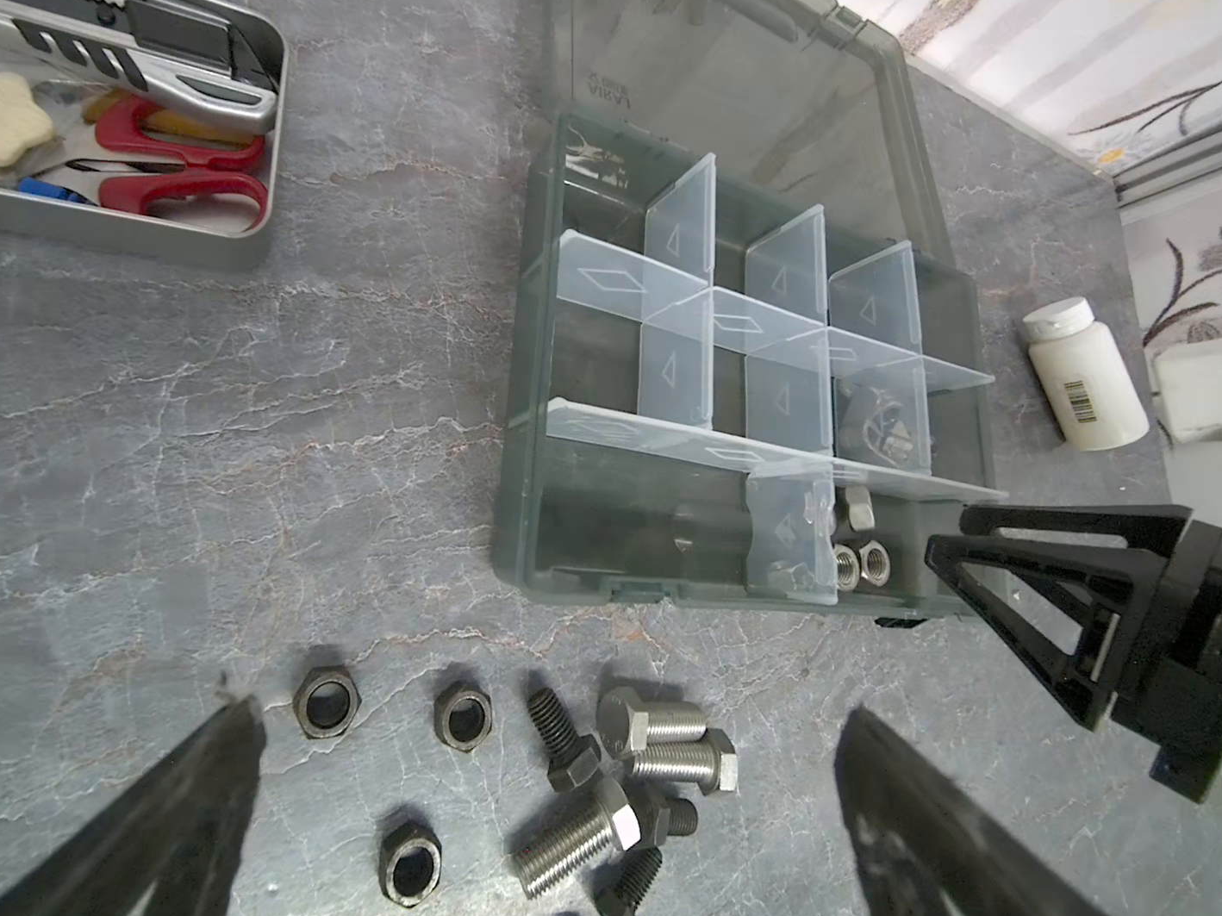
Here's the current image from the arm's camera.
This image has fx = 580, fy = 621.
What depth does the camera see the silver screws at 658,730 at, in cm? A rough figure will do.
25 cm
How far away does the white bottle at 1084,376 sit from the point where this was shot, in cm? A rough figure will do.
44 cm
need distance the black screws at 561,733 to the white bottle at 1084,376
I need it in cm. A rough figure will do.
47 cm
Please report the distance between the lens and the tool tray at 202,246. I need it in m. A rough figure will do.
0.20 m
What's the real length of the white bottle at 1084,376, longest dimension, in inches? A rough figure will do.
4 in
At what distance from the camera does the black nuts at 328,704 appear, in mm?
212 mm
